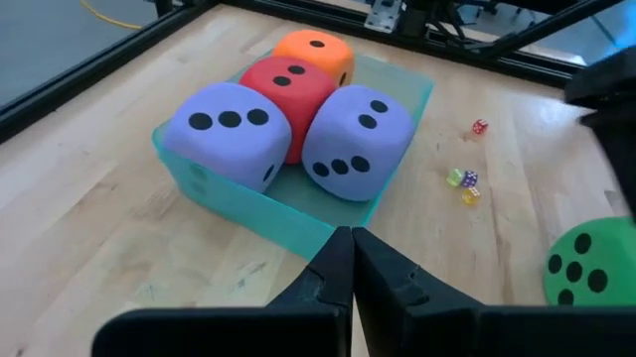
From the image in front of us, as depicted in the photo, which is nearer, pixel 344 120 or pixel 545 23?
pixel 344 120

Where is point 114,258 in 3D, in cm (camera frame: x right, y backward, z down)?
(-16.1, -25.0, 6.0)

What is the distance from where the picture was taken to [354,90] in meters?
0.295

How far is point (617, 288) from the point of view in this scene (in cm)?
21.3

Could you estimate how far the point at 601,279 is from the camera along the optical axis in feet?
0.732

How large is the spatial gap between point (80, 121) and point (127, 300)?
0.227m

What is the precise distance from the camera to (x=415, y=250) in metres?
0.292

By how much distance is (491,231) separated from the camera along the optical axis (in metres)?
0.318

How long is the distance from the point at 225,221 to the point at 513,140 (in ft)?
1.262

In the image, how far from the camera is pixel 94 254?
249 millimetres

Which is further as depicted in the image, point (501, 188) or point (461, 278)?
point (501, 188)

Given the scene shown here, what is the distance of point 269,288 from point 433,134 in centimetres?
28.8

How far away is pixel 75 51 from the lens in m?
1.881

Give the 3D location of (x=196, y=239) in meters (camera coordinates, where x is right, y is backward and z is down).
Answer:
(-0.105, -0.270, 0.049)

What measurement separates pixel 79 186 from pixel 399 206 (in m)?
0.302

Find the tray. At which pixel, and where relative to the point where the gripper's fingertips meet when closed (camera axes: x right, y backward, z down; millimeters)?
(248,212), offset (-66, -141, 5)

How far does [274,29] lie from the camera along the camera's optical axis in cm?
56.3
